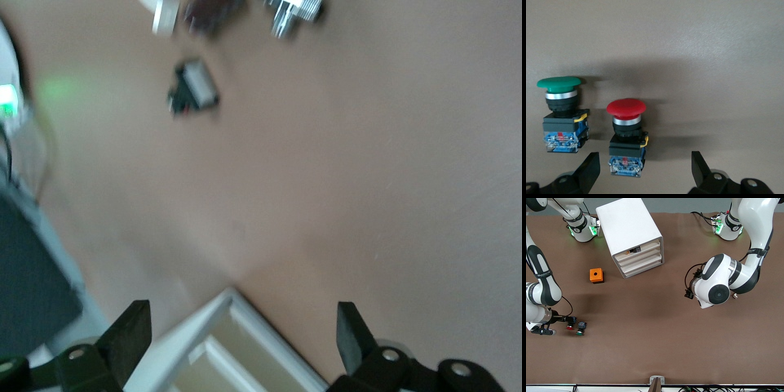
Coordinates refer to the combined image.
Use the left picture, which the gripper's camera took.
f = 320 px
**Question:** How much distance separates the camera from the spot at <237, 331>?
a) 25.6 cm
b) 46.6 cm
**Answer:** b) 46.6 cm

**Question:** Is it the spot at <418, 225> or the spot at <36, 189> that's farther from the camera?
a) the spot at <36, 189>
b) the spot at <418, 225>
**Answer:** a) the spot at <36, 189>

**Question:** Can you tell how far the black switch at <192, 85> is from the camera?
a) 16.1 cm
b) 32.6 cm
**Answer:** b) 32.6 cm

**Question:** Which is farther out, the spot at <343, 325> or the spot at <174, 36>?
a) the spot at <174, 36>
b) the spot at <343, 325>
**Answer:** a) the spot at <174, 36>

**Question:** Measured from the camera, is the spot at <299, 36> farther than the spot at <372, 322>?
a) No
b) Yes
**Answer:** a) No

